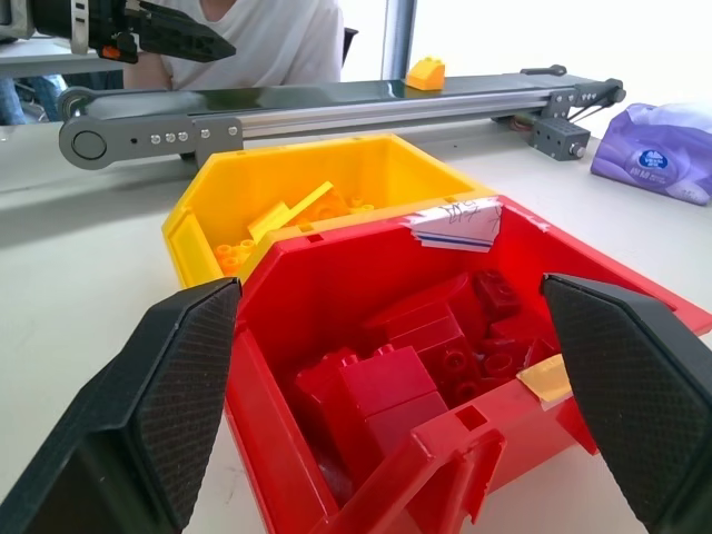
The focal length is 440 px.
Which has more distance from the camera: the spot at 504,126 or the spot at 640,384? The spot at 504,126.
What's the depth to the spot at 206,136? Around 386 mm.
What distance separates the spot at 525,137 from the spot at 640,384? Around 634 mm.
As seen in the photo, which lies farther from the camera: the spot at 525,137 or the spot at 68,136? The spot at 525,137.
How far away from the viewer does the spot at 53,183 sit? Around 415 mm.
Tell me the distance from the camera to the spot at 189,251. Around 254 mm.
